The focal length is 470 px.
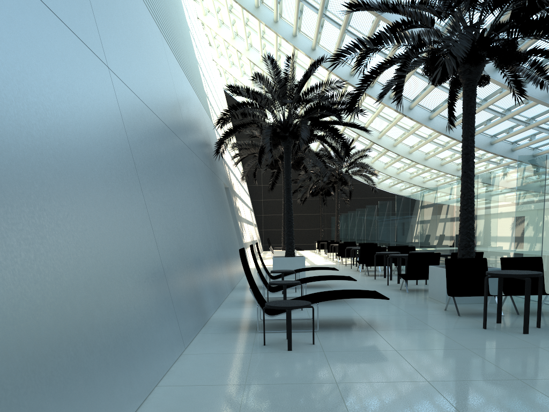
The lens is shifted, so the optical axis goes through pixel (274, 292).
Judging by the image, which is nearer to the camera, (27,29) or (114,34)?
(27,29)

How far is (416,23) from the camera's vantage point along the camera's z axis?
9.02 metres

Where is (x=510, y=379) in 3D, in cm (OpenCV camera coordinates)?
(212, 78, 420)

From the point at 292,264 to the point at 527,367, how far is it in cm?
1001

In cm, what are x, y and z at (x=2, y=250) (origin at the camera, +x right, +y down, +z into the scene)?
(-138, -22, 237)

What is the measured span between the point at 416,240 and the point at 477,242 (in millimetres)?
4969

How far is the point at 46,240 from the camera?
2.86 meters

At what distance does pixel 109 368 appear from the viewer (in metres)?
3.31

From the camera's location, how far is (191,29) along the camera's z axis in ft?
62.1

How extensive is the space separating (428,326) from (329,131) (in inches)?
361

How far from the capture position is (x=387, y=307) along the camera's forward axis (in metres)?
8.43

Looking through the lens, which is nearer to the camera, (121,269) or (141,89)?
(121,269)

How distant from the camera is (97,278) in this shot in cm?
349

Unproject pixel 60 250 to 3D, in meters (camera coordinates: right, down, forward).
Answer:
(-1.37, -0.27, 3.00)

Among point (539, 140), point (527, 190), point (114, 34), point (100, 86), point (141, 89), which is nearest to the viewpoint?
point (100, 86)

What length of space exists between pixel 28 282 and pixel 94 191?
153 cm

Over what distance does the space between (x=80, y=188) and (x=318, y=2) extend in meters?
16.4

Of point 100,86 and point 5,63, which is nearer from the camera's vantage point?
point 5,63

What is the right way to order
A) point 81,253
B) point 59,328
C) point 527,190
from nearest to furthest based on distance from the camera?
point 59,328 → point 81,253 → point 527,190

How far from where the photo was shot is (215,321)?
7.35 m

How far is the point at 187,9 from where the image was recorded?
1926 centimetres

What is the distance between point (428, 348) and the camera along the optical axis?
5.39 m

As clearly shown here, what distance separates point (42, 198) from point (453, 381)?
11.8ft
